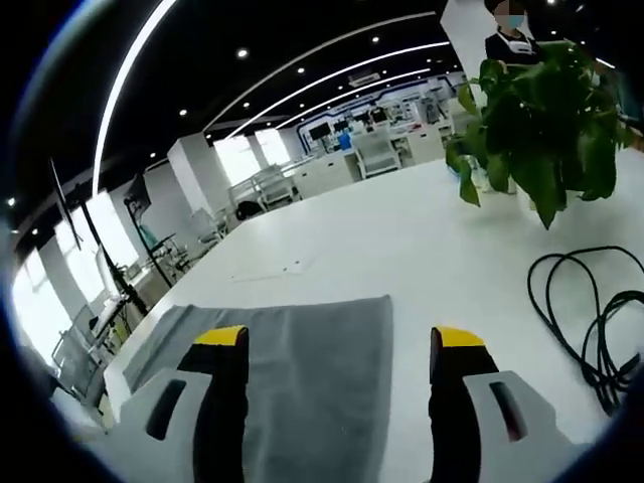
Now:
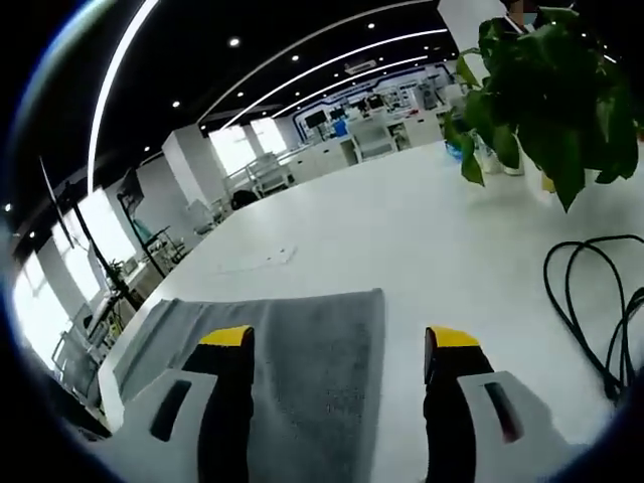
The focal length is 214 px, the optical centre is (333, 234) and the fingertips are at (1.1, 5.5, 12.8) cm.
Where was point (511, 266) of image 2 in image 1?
[502, 276]
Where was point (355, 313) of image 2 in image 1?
[366, 317]
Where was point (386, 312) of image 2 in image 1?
[394, 316]
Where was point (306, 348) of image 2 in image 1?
[322, 351]
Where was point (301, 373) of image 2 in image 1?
[318, 375]
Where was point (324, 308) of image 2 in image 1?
[338, 313]
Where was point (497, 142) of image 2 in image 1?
[490, 170]
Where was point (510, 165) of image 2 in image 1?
[500, 190]
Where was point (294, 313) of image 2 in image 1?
[311, 318]
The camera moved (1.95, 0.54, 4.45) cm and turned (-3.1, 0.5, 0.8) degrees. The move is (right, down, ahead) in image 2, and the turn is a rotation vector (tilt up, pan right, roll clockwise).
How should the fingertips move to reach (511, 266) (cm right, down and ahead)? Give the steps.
In image 1: (502, 276)
Lens distortion: too large to triangulate
Depth by eye ≈ 17.8 cm
Right of the camera ≈ 20.3 cm
Down from the camera ≈ 3.6 cm
From the fingertips = (right, down, depth) − fingertips = (20.3, 3.6, 17.8) − (1.1, 5.5, 12.8) = (19.2, -1.9, 5.0) cm
Would the fingertips close on that exact spot? no
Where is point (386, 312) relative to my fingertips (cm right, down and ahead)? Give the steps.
In image 1: (394, 316)
Lens distortion: too large to triangulate
Depth by eye ≈ 21.6 cm
Right of the camera ≈ 5.8 cm
Down from the camera ≈ 8.5 cm
From the fingertips = (right, down, depth) − fingertips = (5.8, 8.5, 21.6) − (1.1, 5.5, 12.8) = (4.7, 3.0, 8.8) cm
Would the fingertips close on that exact spot? no
